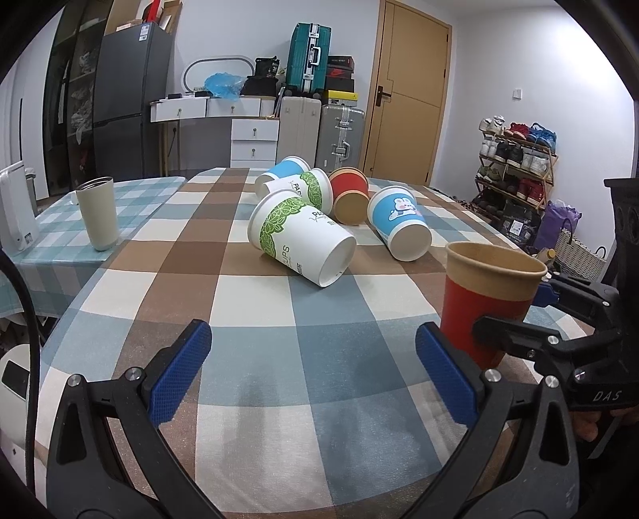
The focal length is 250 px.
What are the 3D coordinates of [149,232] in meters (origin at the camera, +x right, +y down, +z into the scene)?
(-0.244, -0.031, 0.306)

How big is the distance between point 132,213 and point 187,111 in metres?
1.69

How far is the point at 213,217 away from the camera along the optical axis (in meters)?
0.37

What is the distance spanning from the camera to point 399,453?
106 mm

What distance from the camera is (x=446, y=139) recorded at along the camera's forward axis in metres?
2.65

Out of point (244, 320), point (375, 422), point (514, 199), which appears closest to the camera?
point (375, 422)

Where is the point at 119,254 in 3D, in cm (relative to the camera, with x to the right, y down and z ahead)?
(-25.2, 0.2, 24.5)

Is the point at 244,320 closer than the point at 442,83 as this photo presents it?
Yes

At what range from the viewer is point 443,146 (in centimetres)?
271.0

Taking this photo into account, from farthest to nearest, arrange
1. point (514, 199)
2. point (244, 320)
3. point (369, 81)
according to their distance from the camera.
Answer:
point (369, 81), point (514, 199), point (244, 320)

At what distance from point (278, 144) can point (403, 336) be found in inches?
81.52

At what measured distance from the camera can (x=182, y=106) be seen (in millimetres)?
1624

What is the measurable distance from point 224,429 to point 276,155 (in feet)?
7.05

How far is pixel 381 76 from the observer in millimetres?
2148

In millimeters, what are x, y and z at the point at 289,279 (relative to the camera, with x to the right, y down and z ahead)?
(-25, 27, 252)

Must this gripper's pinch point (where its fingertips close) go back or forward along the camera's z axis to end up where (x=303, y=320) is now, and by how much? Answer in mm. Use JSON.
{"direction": "forward", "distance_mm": 74}

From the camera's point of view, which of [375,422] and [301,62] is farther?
[301,62]

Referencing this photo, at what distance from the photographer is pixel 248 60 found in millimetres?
1698

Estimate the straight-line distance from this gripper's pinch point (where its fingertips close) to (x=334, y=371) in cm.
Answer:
6.2

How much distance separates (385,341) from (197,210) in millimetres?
357

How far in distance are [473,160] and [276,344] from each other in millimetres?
2999

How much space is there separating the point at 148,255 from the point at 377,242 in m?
0.32

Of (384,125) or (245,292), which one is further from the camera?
(384,125)

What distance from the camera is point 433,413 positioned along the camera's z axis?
131mm

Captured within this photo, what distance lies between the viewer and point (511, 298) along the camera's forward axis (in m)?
0.10

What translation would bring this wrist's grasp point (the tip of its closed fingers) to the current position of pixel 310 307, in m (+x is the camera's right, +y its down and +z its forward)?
(-0.003, 0.015, 0.090)

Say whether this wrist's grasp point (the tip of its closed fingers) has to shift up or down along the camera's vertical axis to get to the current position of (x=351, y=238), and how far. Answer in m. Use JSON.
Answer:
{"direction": "up", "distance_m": 0.049}
